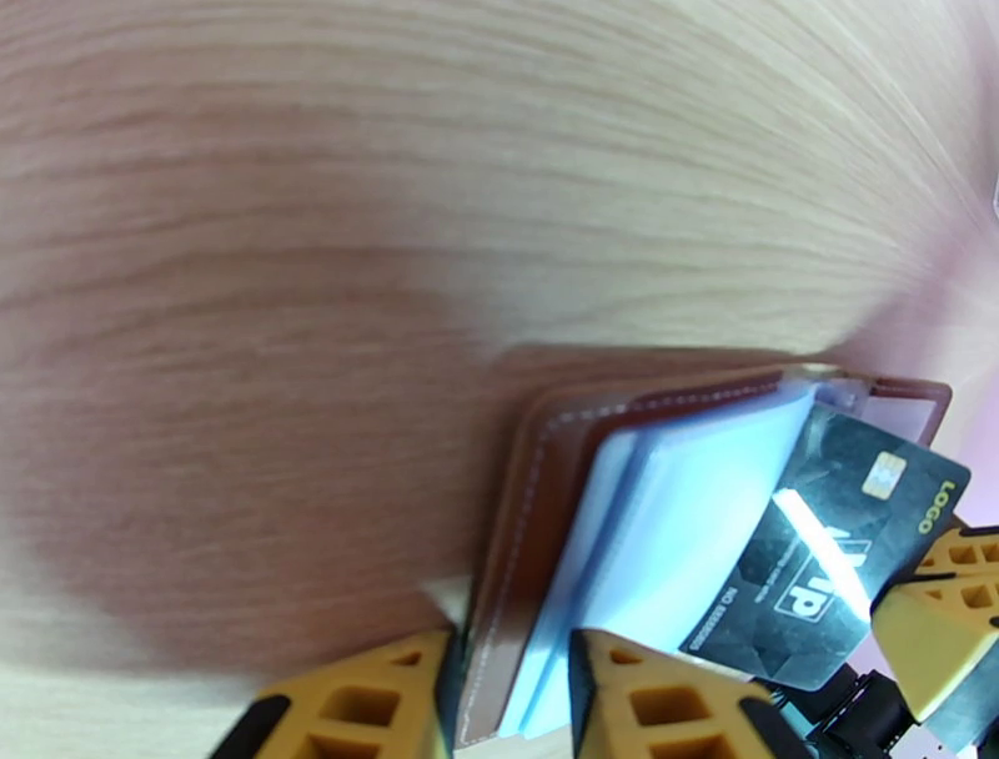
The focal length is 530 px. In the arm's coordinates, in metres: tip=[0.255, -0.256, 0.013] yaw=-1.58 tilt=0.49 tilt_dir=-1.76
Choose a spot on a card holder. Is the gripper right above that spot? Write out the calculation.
Card holder: at (570, 425)
Where the gripper would land: (516, 647)
Error right in the image ~ 0.007 m
Error up in the image ~ 0.050 m
Image right, in the arm's axes = (cos(yaw), sin(yaw)) = (cos(-1.58), sin(-1.58)) = (-0.009, -1.000)
Image up, in the arm's axes = (-sin(yaw), cos(yaw)) = (1.000, -0.009)
Move = error right * image right + error up * image up = 0.007 * (-0.009, -1.000) + 0.050 * (1.000, -0.009) = (0.050, -0.007) m
Target = tip + move = (0.255, -0.256) + (0.050, -0.007) = (0.305, -0.263) m
Distance to move = sqrt(0.050**2 + (-0.007)**2) = 0.050 m
Lined up (within 0.02 m)? 0.050 >= 0.02, so no
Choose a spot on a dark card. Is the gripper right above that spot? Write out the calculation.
Dark card: at (862, 502)
Where the gripper would land: (516, 647)
Error right in the image ~ 0.084 m
Error up in the image ~ 0.013 m
Image right, in the arm's axes = (cos(yaw), sin(yaw)) = (cos(-1.58), sin(-1.58)) = (-0.009, -1.000)
Image up, in the arm's axes = (-sin(yaw), cos(yaw)) = (1.000, -0.009)
Move = error right * image right + error up * image up = 0.084 * (-0.009, -1.000) + 0.013 * (1.000, -0.009) = (0.012, -0.084) m
Target = tip + move = (0.255, -0.256) + (0.012, -0.084) = (0.267, -0.340) m
Distance to move = sqrt(0.012**2 + (-0.084)**2) = 0.085 m
Lined up (within 0.02 m)? 0.085 >= 0.02, so no
